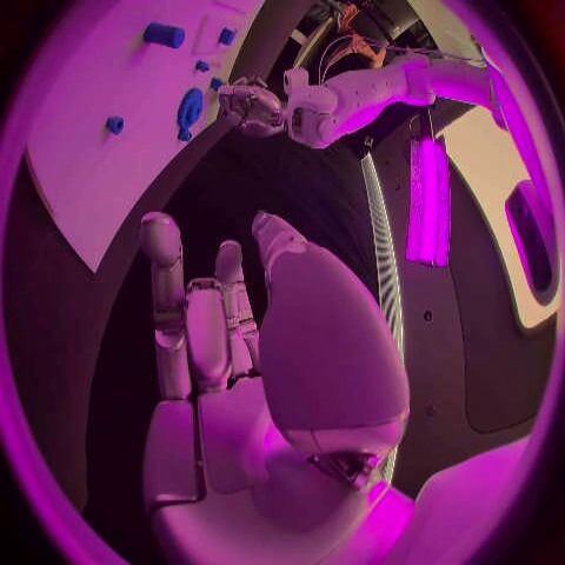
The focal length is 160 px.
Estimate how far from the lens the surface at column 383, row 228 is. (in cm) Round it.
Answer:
193 centimetres
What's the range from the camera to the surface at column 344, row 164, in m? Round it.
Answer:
2.03 metres
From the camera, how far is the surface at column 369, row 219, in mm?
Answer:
2076 millimetres
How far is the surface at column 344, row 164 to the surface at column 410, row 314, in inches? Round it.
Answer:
75 inches
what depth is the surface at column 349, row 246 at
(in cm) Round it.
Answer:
159 centimetres
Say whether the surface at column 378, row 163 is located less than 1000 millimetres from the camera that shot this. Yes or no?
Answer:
no
